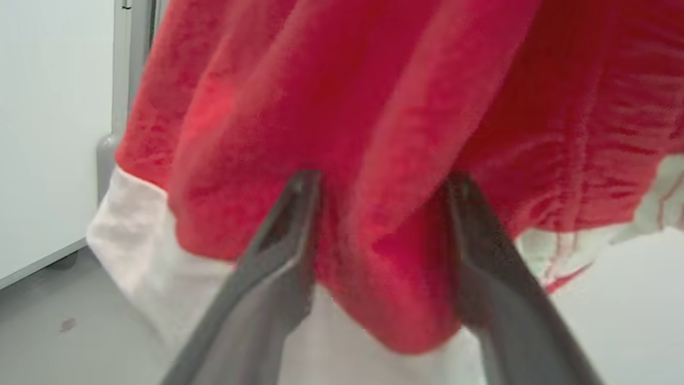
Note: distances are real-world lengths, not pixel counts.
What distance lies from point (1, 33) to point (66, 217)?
29.2 centimetres

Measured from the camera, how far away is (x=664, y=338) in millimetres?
588

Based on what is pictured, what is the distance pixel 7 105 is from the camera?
56.0cm

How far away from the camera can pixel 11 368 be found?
66.9 centimetres

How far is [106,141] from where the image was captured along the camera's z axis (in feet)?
2.311

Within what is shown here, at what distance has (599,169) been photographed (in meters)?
0.097

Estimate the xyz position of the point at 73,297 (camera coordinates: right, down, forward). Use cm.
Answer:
(-41.3, 16.1, 78.4)

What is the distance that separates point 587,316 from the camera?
62.1 centimetres

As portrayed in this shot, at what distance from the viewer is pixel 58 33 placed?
571mm

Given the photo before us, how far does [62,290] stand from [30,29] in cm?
42.8

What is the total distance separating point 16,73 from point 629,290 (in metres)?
0.761

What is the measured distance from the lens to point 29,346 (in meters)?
0.702

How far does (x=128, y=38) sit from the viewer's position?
0.660 m

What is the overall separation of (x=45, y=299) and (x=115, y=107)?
0.318m

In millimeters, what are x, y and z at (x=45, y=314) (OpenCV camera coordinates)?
(-435, 178, 750)

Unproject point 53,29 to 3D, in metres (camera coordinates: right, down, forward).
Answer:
(-0.336, -0.190, 0.562)
